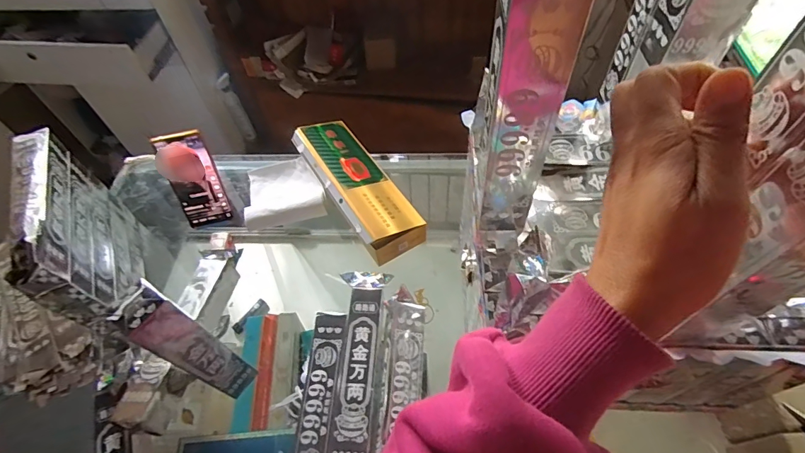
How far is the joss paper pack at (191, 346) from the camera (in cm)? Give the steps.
Opposite edges: (123, 301), (240, 394)
Real size across the line of sight ≈ 16.2 cm
Size in pixels = √((240 - 123)² + (394 - 301)²) = 149 px
Focal length ≈ 420 px
Distance from the camera = focal length × real size / size in pixels = 420 × 16.2 / 149 = 45.7 cm
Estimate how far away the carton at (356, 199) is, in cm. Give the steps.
Opposite edges: (317, 123), (407, 251)
Real size across the line of sight ≈ 25.1 cm
Size in pixels = √((407 - 317)² + (251 - 123)²) = 156 px
Distance from the camera = focal length × real size / size in pixels = 420 × 25.1 / 156 = 67.6 cm
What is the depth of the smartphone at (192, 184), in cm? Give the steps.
Opposite edges: (174, 132), (211, 224)
Real size across the line of sight ≈ 15.3 cm
Size in pixels = √((211 - 174)² + (224 - 132)²) = 99 px
Distance from the camera = focal length × real size / size in pixels = 420 × 15.3 / 99 = 64.9 cm
